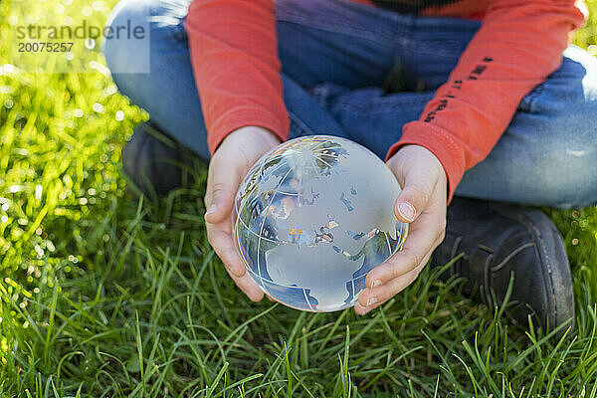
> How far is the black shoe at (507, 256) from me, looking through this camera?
0.916 m
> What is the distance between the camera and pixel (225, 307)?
0.918 m
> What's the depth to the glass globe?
0.729 m
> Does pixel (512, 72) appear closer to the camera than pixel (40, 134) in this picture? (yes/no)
yes
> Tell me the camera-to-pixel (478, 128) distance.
0.868 m
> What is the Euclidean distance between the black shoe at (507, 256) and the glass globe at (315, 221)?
0.266 m
